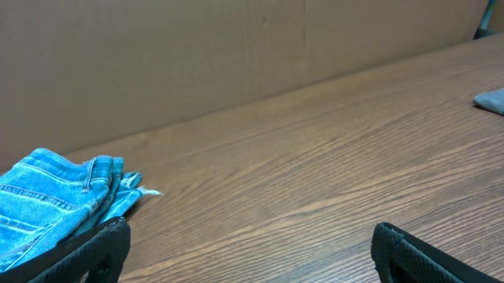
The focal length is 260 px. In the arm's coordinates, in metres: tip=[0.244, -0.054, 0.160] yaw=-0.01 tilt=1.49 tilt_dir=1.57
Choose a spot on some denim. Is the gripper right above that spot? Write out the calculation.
Denim: at (61, 196)
Spot straight below the gripper: below the picture
Offset right in the picture ≈ -0.279 m
Offset up in the picture ≈ 0.192 m
Picture right, in the arm's axes = (cos(yaw), sin(yaw)) = (cos(-0.01), sin(-0.01)) = (1.000, -0.010)
Picture up, in the arm's axes = (-sin(yaw), cos(yaw)) = (0.010, 1.000)
Move = offset right × picture right + offset up × picture up = -0.279 × (1.000, -0.010) + 0.192 × (0.010, 1.000) = (-0.277, 0.195) m
New position = tip + move = (0.244, -0.054) + (-0.277, 0.195) = (-0.033, 0.141) m
Length of the move = √((-0.277)² + 0.195²) = 0.339 m
Lined up (within 0.02 m)? 0.339 ≥ 0.02, so no
